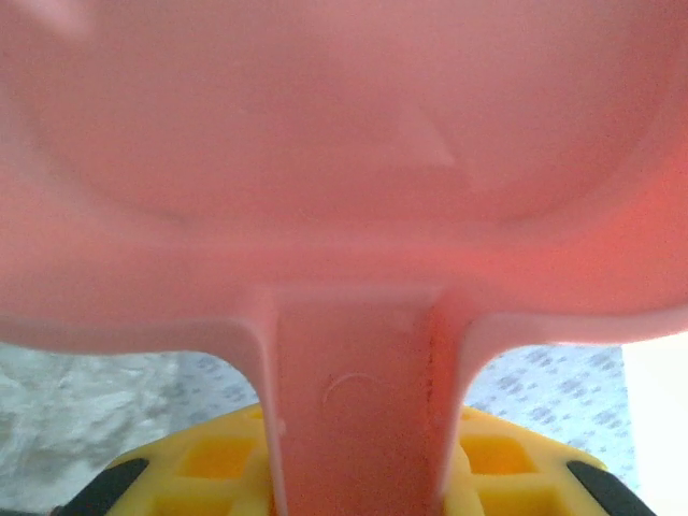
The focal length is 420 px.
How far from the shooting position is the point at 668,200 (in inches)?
2.81

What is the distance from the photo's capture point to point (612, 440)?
0.828m

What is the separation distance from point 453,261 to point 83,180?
0.067 metres

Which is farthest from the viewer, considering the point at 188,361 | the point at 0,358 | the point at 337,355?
the point at 188,361

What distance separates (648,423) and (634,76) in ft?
3.186

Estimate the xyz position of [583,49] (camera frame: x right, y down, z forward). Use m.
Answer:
(0.041, -0.037, 0.073)

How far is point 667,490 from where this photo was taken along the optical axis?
77.8cm

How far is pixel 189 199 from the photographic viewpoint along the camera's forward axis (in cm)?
7.8

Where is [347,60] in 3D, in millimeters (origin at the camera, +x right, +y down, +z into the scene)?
(0, -34, 73)

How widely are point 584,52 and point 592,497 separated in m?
0.071

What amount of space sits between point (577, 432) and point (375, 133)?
0.959 meters

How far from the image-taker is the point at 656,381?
2.613 ft

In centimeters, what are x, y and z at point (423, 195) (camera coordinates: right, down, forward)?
(1.4, -1.2, 7.9)

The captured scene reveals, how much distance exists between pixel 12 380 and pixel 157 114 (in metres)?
0.510

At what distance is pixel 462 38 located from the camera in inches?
2.86

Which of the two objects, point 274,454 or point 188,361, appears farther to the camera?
point 188,361

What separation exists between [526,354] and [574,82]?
907mm

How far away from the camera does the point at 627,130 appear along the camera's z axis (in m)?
0.077

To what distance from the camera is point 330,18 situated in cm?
7.2

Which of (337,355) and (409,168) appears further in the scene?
(409,168)

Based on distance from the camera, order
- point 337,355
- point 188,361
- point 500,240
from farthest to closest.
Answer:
point 188,361, point 500,240, point 337,355

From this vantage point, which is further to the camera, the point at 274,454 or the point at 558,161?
the point at 558,161

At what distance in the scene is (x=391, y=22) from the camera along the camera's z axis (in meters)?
0.072
